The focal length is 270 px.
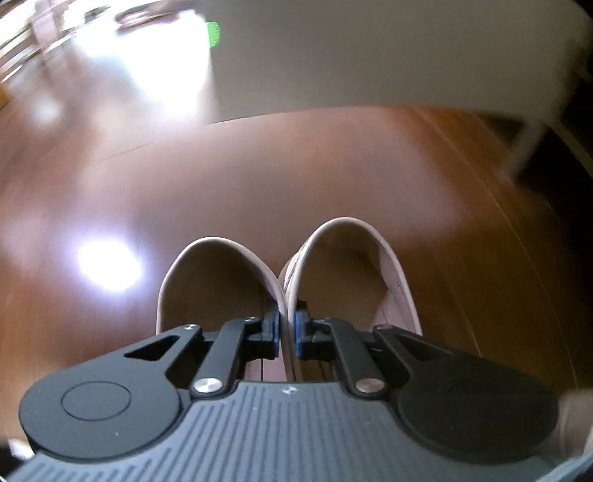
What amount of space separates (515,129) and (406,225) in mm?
373

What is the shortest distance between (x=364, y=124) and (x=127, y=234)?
1.016 ft

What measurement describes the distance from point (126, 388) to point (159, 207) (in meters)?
0.24

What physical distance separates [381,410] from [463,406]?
1.9 centimetres

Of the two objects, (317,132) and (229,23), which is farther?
(317,132)

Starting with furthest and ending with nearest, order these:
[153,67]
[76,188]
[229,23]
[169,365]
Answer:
1. [153,67]
2. [76,188]
3. [229,23]
4. [169,365]

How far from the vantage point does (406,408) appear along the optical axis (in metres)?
0.05

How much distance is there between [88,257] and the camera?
22.7 centimetres

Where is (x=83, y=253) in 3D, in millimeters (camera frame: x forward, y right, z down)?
(229, -220, 15)

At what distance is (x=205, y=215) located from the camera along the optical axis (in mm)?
250

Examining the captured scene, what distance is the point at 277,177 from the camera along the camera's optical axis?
10.84 inches

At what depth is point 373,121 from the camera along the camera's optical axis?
0.33m

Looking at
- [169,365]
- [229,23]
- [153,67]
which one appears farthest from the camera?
[153,67]

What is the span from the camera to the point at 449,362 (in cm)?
6.1

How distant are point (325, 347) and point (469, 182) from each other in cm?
29.7

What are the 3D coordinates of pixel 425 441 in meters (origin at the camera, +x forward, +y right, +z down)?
(0.037, 0.025, 0.038)

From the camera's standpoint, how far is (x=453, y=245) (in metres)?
0.23

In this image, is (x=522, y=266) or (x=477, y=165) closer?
(x=522, y=266)

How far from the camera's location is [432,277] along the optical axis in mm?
216

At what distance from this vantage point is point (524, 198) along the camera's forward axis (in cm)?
26.6

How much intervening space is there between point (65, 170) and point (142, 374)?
0.42 m

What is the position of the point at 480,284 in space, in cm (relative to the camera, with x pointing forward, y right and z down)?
(20.9, 17.5, 4.2)

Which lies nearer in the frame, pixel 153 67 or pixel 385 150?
pixel 385 150
